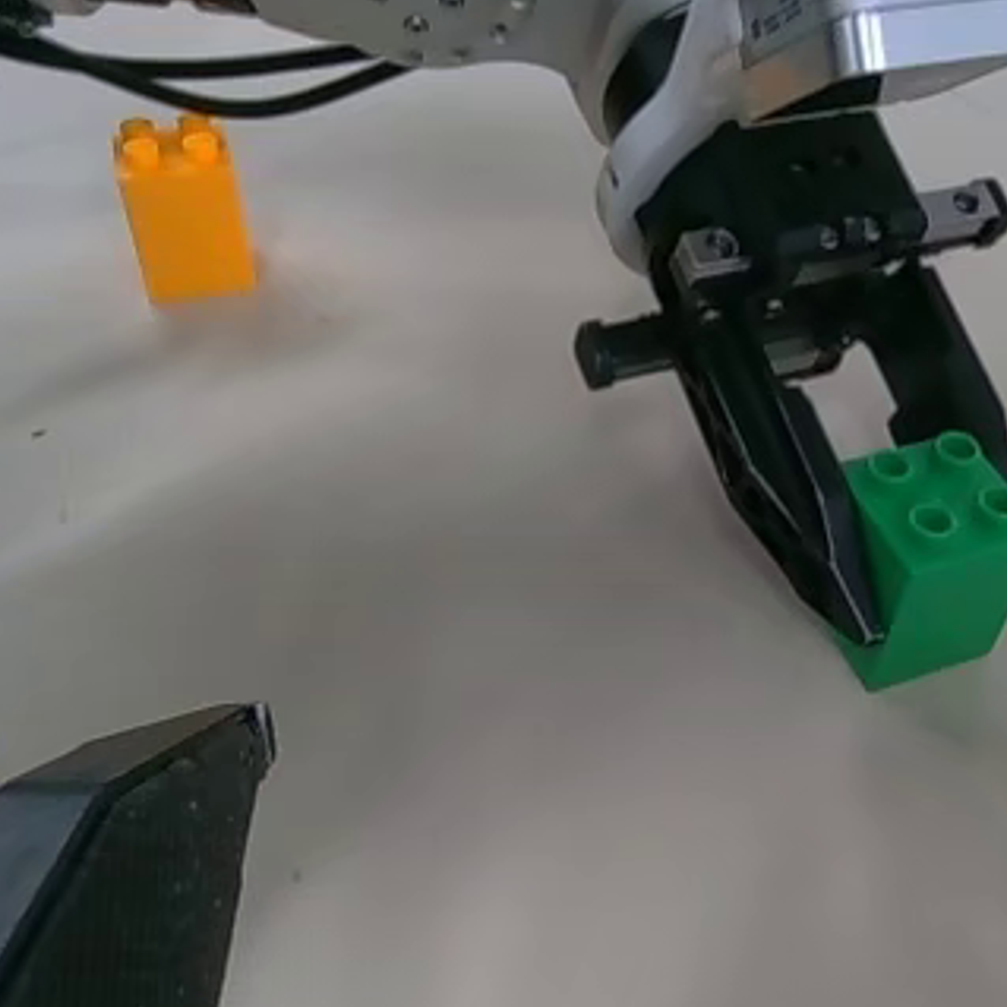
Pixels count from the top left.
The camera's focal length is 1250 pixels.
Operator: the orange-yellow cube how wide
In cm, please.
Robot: 3.1
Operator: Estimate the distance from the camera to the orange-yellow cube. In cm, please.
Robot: 33.9
